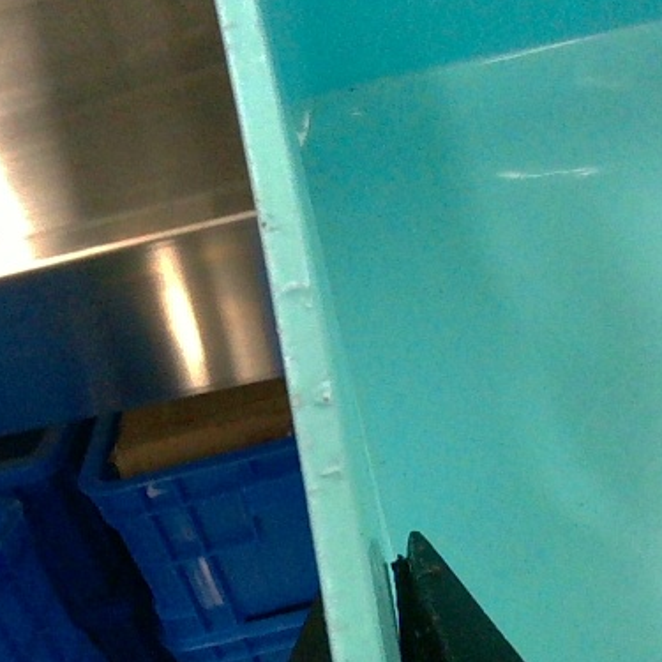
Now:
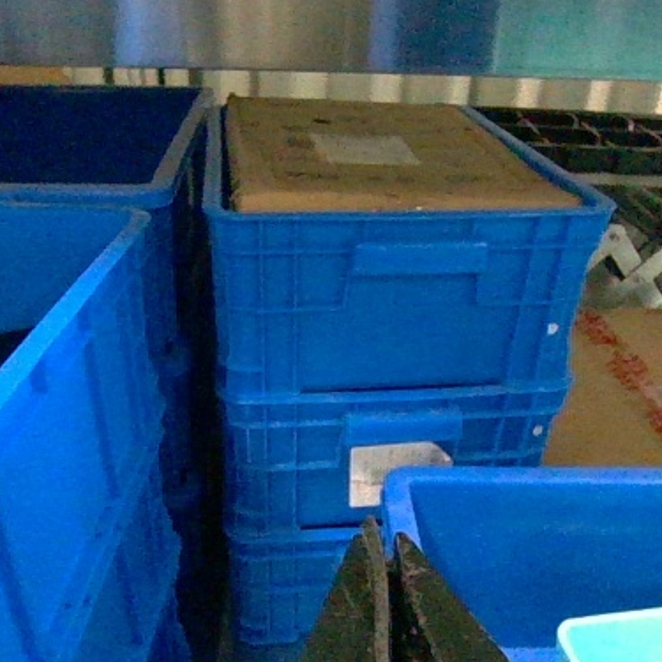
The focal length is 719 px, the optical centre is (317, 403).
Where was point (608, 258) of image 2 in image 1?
hidden
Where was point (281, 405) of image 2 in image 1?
[225, 643]
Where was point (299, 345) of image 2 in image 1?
[225, 582]
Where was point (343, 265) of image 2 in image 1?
[243, 501]
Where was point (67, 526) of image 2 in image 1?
out of view
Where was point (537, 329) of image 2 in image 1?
hidden
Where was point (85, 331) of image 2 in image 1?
out of view
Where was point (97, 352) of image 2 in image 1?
out of view
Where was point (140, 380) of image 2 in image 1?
out of view
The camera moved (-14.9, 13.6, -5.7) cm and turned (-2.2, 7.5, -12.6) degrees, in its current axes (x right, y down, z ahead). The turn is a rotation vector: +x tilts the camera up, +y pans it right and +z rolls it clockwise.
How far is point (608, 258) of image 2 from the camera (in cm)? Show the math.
In image 1: hidden, so can't triangulate
Depth ≈ 109.8 cm
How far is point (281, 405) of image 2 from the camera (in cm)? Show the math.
In image 1: (225, 643)
Lens distortion: small
Without the rotation = (225, 643) rotated by (2.2, -7.5, 12.6) degrees = (81, 583)
Shift in x = 81 - 281 = -200 px
Pixels from centre = 81 - 317 = -236 px
Depth = (focal length × move right - pixels from centre × move ahead) / shift = (719 × (-14.9) - (-236) × (-5.7)) / (-200) = (-10713.1 - 1345.2) / (-200) = -12058.3 / (-200) = 60.3 cm
